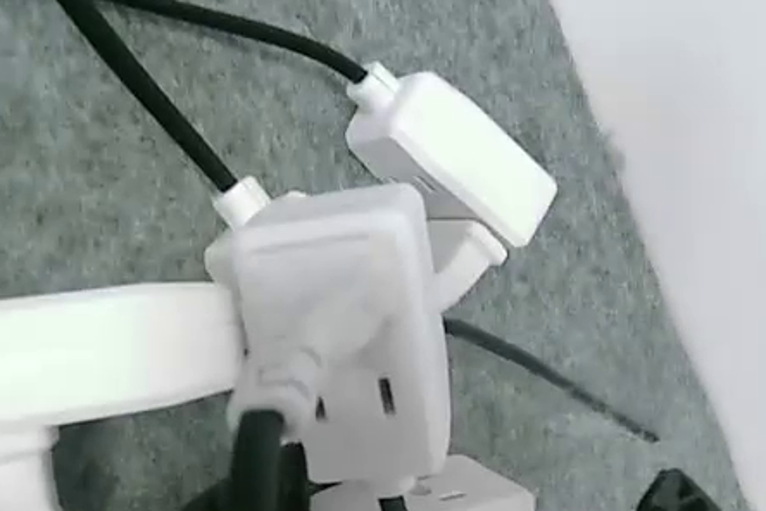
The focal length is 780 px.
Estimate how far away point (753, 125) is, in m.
0.228
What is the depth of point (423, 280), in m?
0.128
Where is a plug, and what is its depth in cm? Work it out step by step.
Pixel: (418, 135)
Edges: (352, 85), (539, 224)
Apparent span = √((539 − 352)² + (224 − 85)²) = 233 px
Physical span ≈ 5.7 cm
Depth = focal length × physical span / apparent span = 780 × 5.7 / 233 = 19.1 cm
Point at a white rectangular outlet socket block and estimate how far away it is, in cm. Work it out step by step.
Pixel: (12, 365)
Edges: (72, 292), (90, 418)
Apparent span = √((90 − 72)² + (418 − 292)²) = 127 px
Physical span ≈ 2.0 cm
Depth = focal length × physical span / apparent span = 780 × 2.0 / 127 = 12.3 cm
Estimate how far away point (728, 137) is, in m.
0.235
